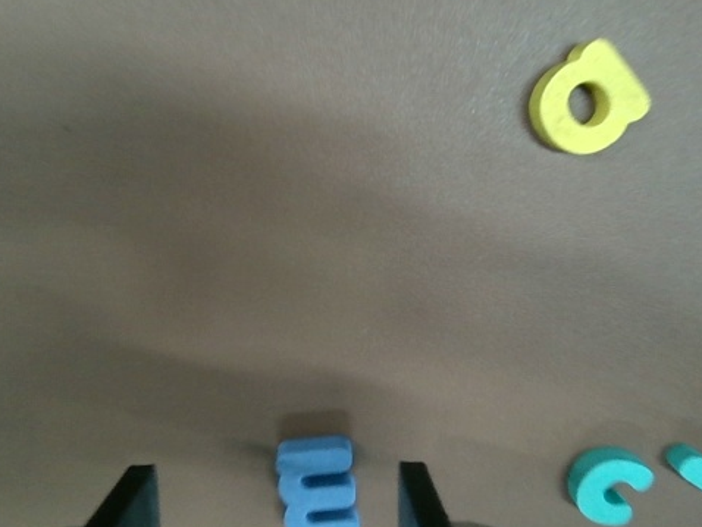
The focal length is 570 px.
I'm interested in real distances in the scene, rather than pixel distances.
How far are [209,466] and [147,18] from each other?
134mm

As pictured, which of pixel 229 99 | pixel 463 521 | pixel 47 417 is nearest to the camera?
pixel 229 99

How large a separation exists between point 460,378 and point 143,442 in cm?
10.2

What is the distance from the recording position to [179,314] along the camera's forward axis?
165 mm

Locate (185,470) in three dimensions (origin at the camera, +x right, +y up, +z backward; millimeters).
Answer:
(-54, -67, -180)

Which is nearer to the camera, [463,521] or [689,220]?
[689,220]

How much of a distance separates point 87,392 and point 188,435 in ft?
0.11

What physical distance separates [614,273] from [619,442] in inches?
2.29

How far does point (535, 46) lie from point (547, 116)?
0.061ft

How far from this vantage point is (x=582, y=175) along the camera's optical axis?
162 millimetres

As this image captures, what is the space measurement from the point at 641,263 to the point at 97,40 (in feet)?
0.53

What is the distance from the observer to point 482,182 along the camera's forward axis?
0.16 metres

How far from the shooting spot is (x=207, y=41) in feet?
0.47

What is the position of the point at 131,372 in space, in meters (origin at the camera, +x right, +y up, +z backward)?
(-0.067, -0.033, -0.169)

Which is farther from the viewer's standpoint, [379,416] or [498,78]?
[379,416]

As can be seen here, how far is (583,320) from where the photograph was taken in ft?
0.57

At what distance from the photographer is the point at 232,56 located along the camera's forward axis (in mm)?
146

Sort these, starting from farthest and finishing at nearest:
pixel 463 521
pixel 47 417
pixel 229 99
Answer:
pixel 463 521 → pixel 47 417 → pixel 229 99

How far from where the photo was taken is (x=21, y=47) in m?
0.14

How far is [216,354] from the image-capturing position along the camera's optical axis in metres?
0.17

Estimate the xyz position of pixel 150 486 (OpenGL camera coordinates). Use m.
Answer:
(-0.054, -0.060, -0.147)

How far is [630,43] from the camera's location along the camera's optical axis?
15.3 cm
